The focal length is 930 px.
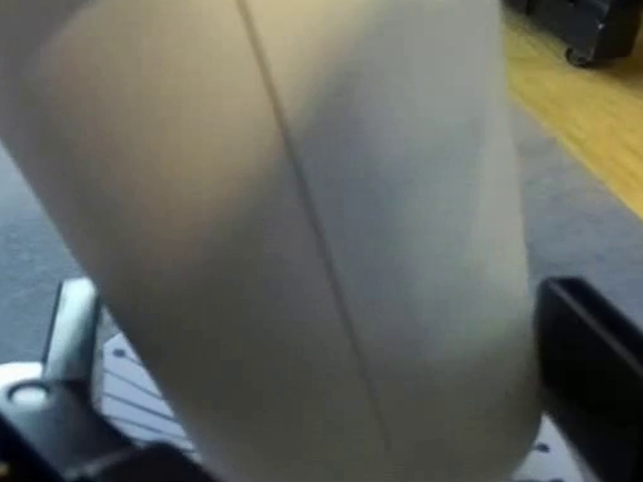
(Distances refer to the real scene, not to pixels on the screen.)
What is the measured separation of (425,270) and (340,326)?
0.041 feet

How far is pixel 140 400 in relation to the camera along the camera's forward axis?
7.30 inches

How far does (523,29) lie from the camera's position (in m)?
2.006

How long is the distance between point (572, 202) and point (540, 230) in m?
0.017

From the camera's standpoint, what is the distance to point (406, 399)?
129 millimetres

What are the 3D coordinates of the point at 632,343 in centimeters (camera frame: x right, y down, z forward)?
(4.4, 1.5, 14.5)

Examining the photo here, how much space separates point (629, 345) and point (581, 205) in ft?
0.411

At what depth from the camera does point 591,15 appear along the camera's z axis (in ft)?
6.003

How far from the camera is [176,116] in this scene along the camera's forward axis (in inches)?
3.75

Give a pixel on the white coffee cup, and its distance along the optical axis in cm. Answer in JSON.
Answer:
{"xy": [294, 170], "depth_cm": 10.2}

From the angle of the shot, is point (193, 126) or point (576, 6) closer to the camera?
point (193, 126)

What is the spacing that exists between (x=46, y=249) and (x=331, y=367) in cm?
12.8

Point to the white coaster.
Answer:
(138, 393)

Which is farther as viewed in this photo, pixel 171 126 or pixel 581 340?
pixel 581 340

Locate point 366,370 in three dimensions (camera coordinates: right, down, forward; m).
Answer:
(0.005, 0.017, 0.123)

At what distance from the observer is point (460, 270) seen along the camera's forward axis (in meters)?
0.123

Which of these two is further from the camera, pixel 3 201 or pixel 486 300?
pixel 3 201

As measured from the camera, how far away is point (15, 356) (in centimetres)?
19.8

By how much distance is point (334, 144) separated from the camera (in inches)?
3.99
